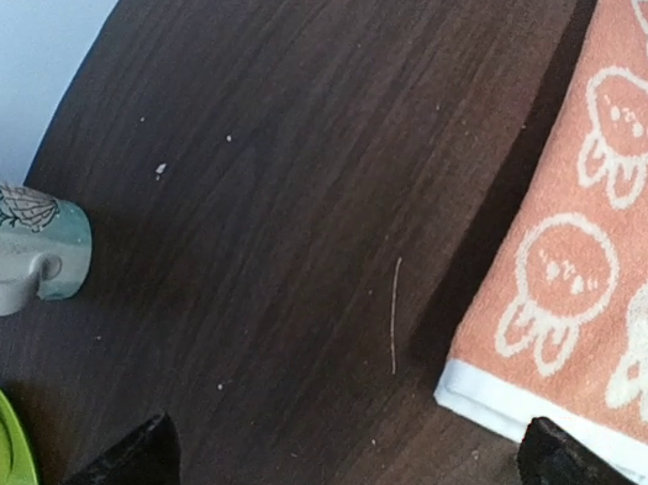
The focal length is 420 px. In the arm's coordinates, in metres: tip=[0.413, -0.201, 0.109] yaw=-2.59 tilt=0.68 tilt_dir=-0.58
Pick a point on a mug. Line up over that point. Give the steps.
Mug: pixel (15, 243)
Spot straight below the gripper: (417, 381)
Error right in the picture ~ -0.220 m
Error up in the picture ~ 0.062 m
Picture right, in the arm's axes = (cos(yaw), sin(yaw)) = (cos(-2.59), sin(-2.59)) = (-0.852, -0.524)
Picture up, in the arm's axes = (-sin(yaw), cos(yaw)) = (0.524, -0.852)
Move = error right * picture right + error up * picture up = -0.220 * (-0.852, -0.524) + 0.062 * (0.524, -0.852) = (0.220, 0.062) m
New position = tip + move = (0.413, -0.201) + (0.220, 0.062) = (0.633, -0.139) m
Length of the move = sqrt(0.220**2 + 0.062**2) = 0.229 m
Lined up before moving (within 0.02 m)? 0.229 >= 0.02, so no
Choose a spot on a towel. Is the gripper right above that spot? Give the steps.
Towel: pixel (594, 330)
Spot straight below the gripper: (417, 381)
Error right in the picture ~ 0.079 m
Error up in the picture ~ 0.023 m
Picture right, in the arm's axes = (cos(yaw), sin(yaw)) = (cos(-2.59), sin(-2.59)) = (-0.852, -0.524)
Picture up, in the arm's axes = (-sin(yaw), cos(yaw)) = (0.524, -0.852)
Move = error right * picture right + error up * picture up = 0.079 * (-0.852, -0.524) + 0.023 * (0.524, -0.852) = (-0.055, -0.061) m
New position = tip + move = (0.413, -0.201) + (-0.055, -0.061) = (0.358, -0.262) m
Length of the move = sqrt((-0.055)**2 + (-0.061)**2) = 0.082 m
Lined up (within 0.02 m)? 0.082 >= 0.02, so no
